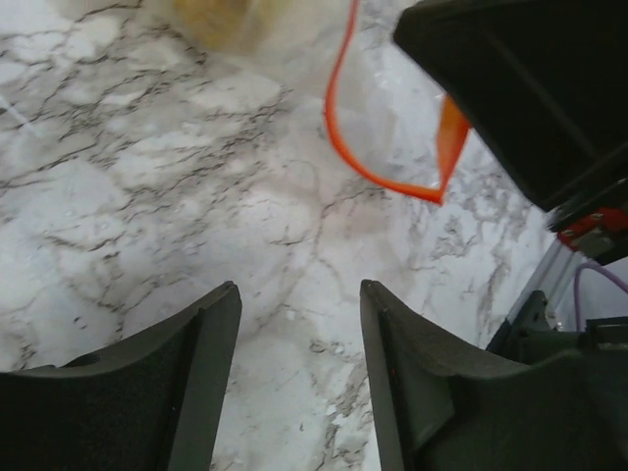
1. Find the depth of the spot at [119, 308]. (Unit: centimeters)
17.7 cm
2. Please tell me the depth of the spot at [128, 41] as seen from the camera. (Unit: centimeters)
20.0 cm
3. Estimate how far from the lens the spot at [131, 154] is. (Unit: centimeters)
19.2 cm
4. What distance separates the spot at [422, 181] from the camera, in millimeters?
355 mm
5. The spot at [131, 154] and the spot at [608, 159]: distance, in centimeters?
19.4 cm
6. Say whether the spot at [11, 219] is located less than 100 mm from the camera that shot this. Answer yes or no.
no
